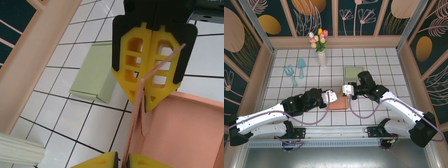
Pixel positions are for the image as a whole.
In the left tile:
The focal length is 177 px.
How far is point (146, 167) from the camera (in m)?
0.07
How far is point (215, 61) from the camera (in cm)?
33.5
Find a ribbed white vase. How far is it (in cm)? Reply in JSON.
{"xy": [9, 147], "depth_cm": 38.5}
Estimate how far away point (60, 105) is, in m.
0.51
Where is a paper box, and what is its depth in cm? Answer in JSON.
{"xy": [191, 135], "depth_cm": 22.5}
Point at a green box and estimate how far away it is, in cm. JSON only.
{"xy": [94, 73], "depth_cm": 43.4}
